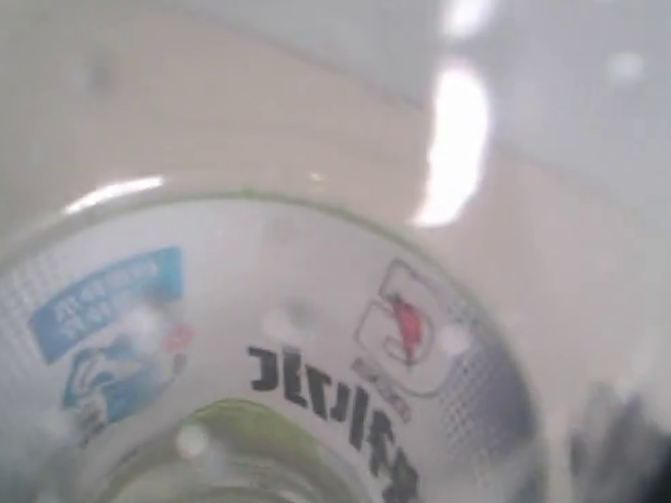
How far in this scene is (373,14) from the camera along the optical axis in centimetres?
36.1

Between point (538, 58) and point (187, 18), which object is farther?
point (187, 18)

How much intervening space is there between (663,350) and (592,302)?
0.032m

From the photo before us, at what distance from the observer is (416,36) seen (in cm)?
35.4

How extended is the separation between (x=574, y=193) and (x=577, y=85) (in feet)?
0.170

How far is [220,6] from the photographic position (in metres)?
0.405

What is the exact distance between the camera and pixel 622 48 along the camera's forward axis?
0.293 m

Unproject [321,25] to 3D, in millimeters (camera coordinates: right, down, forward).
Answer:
(-8, -127, 380)

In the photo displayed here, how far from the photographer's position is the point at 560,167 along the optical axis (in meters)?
0.346

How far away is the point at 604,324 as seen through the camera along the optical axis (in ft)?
0.940

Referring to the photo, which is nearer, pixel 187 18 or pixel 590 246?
pixel 590 246

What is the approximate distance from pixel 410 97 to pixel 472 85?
0.113 ft

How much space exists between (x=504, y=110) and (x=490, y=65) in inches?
0.98

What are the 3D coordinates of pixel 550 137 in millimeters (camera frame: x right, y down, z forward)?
(107, -57, 342)

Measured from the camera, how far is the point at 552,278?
300 mm

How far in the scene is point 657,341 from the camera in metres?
0.283

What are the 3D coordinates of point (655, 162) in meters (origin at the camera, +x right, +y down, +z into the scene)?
(0.147, -0.041, 0.318)

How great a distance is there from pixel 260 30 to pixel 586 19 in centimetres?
18.4

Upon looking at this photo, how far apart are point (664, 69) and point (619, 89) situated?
0.069 feet

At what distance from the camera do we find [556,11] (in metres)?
0.300
